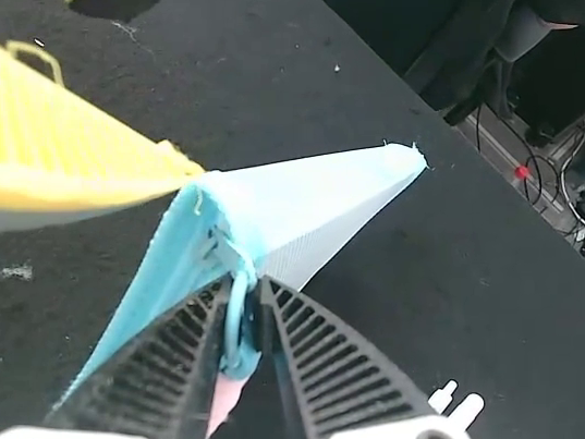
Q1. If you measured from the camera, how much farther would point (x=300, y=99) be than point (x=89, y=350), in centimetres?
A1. 12.3

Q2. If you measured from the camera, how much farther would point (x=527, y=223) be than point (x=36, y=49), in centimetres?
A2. 7.4

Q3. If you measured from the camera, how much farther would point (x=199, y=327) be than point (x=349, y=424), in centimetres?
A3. 2.9

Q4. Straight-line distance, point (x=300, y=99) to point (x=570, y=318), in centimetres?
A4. 27.7

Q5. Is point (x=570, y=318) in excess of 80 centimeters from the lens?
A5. No.

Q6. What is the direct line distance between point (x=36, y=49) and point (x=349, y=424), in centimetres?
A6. 37.0

